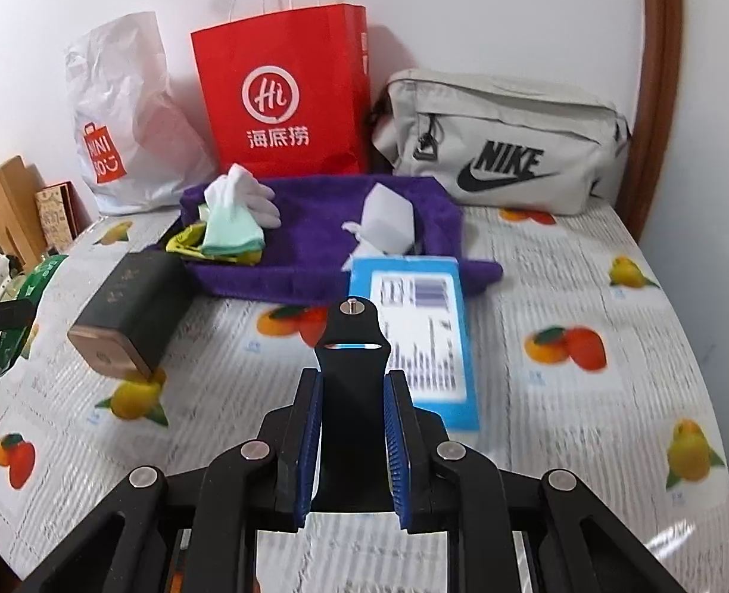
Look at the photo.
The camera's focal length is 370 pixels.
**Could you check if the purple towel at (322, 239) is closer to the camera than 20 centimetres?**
No.

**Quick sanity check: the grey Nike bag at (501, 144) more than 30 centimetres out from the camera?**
Yes.

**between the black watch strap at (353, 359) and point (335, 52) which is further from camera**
Point (335, 52).

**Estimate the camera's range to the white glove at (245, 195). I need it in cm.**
40.3 centimetres.

